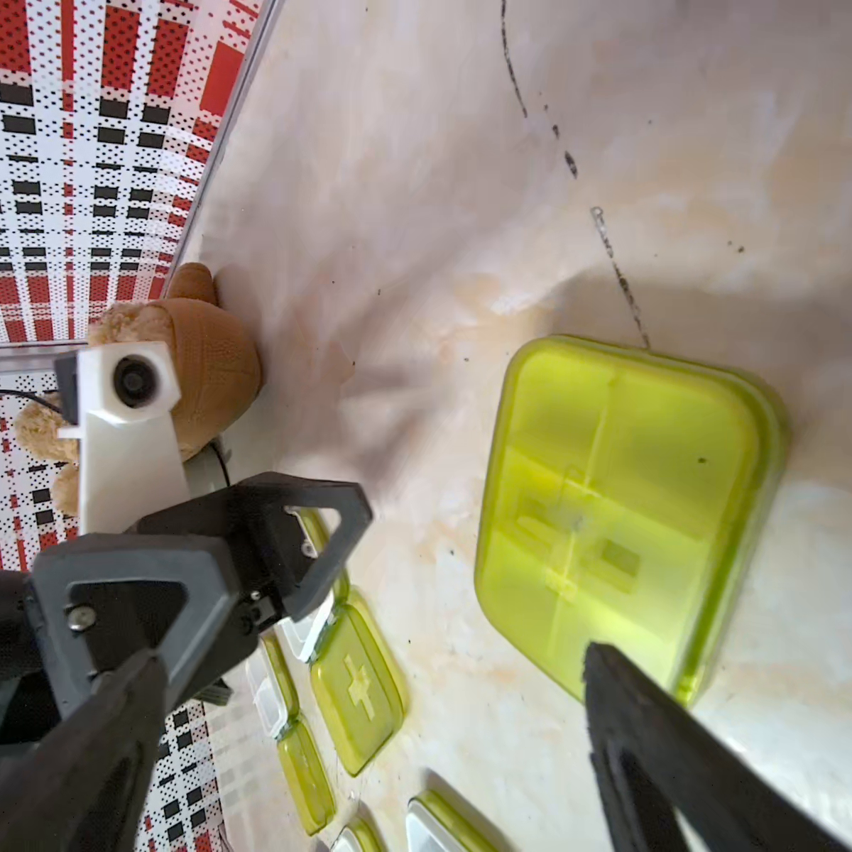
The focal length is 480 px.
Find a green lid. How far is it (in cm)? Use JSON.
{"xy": [635, 466], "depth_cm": 11.9}
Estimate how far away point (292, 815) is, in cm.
44.9
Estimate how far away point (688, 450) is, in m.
0.109
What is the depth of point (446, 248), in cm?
19.4
